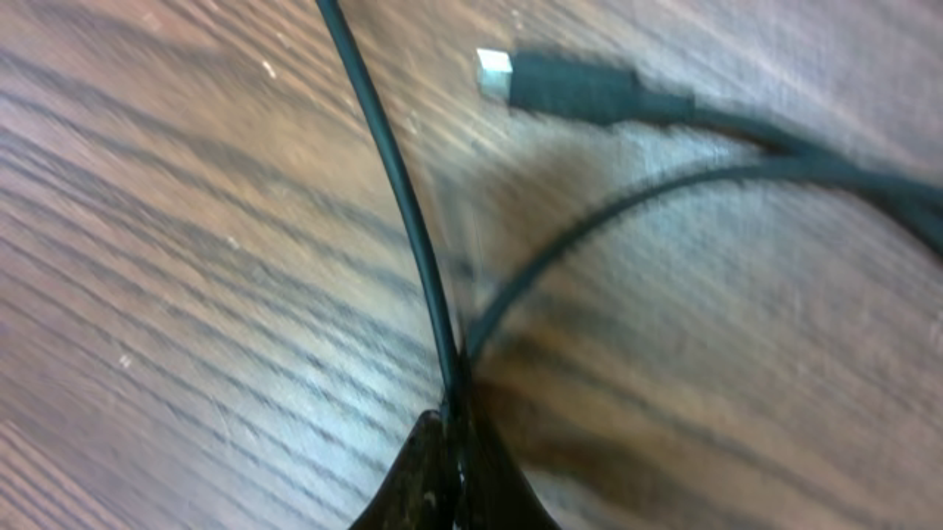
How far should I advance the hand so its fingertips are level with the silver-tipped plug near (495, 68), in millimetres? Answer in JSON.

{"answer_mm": 37}

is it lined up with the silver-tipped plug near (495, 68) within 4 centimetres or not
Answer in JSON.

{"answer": false}

